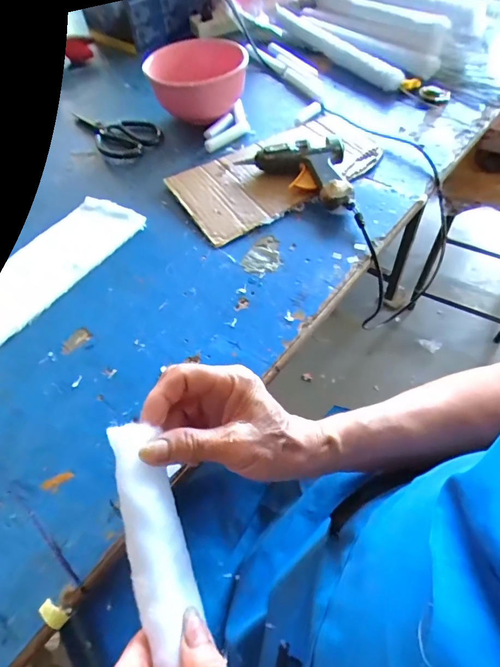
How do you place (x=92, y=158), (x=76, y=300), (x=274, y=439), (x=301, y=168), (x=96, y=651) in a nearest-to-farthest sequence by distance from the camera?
(x=274, y=439), (x=96, y=651), (x=76, y=300), (x=301, y=168), (x=92, y=158)

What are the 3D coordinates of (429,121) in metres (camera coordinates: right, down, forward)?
(0.260, -0.306, 0.563)

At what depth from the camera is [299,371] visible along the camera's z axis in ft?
3.64

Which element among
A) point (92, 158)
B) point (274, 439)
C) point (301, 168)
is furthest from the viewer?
point (92, 158)

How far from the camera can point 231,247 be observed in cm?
44.0

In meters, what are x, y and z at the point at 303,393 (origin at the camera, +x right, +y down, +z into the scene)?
(0.158, 0.177, 1.141)

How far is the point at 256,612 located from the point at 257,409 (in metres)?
0.16

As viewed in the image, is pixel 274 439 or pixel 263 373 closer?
pixel 274 439

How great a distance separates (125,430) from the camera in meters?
0.23

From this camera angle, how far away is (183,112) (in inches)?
22.71

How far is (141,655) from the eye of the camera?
0.20 meters

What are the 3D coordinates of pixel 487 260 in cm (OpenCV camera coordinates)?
(74.8, -23.2, 122.4)

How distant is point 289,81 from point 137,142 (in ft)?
0.96

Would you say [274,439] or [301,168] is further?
[301,168]

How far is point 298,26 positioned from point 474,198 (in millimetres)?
497

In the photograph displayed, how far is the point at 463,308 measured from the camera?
111.6 centimetres

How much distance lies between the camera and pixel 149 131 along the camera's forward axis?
58.7 cm

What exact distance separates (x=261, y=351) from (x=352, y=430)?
4.75 inches

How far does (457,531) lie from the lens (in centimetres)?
15.8

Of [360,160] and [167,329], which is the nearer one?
[167,329]

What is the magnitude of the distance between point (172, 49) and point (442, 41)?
42.2 cm

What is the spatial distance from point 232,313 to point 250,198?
175 mm

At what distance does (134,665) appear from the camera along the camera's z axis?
0.19 metres
